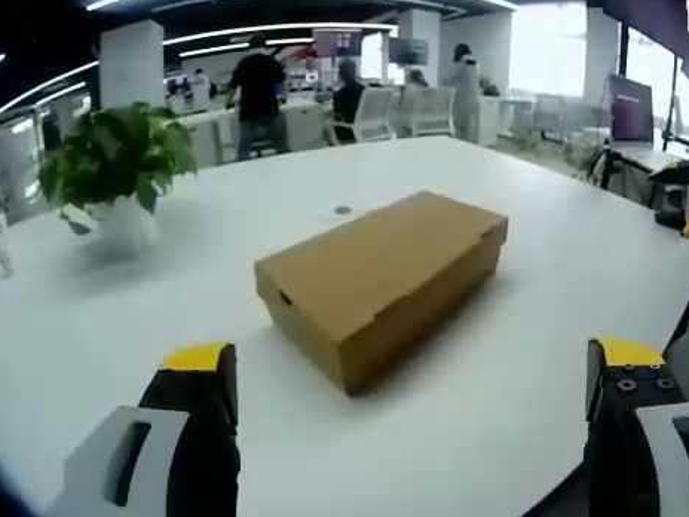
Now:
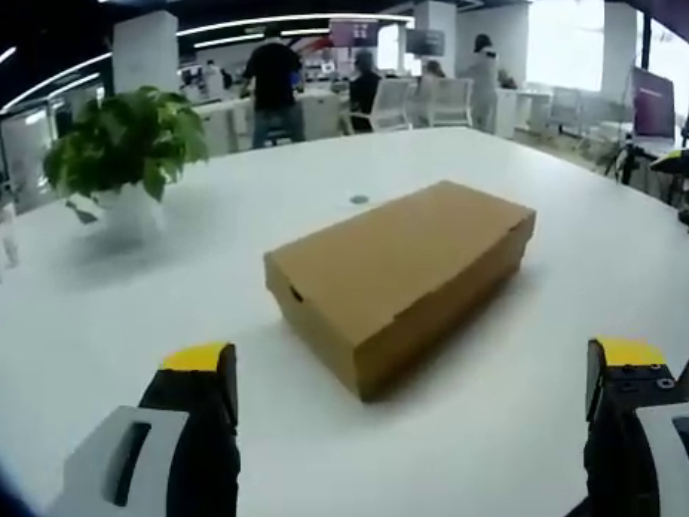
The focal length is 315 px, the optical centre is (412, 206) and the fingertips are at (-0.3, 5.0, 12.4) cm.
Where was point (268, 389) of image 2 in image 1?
[261, 389]
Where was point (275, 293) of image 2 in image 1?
[265, 298]
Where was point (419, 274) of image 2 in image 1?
[397, 278]
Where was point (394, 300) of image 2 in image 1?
[374, 301]
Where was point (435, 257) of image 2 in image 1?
[412, 263]
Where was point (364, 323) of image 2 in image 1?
[347, 321]
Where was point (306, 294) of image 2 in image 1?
[295, 298]
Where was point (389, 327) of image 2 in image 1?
[370, 325]
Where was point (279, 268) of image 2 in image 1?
[269, 275]
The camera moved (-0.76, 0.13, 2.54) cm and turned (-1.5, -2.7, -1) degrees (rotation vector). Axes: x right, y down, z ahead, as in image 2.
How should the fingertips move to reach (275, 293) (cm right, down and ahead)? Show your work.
Same point in image 1: (265, 298)
Lens distortion: too large to triangulate
Depth ≈ 29.6 cm
Right of the camera ≈ -14.3 cm
Down from the camera ≈ 9.0 cm
Offset = (right, down, depth) - fingertips = (-14.3, 9.0, 29.6) - (-0.3, 5.0, 12.4) = (-14.0, 4.0, 17.2) cm
Between the fingers? no
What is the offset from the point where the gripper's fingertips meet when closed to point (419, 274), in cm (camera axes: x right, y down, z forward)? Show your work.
Same point in image 1: (397, 278)
Lens distortion: small
Without the rotation = (397, 278) rotated by (1.5, 2.7, 1) degrees = (411, 269)
Parallax in x = 411 - 419 = -8 px, too small to triangulate
Depth ≈ 27.4 cm
Right of the camera = (x - centre x) * depth / focal length = (419 - 412) * 27.4 / 315 = 0.6 cm
Down from the camera = (y - centre y) * depth / focal length = (274 - 206) * 27.4 / 315 = 5.9 cm
Offset = (right, down, depth) - fingertips = (0.6, 5.9, 27.4) - (-0.3, 5.0, 12.4) = (0.9, 0.9, 15.0) cm
Between the fingers? no
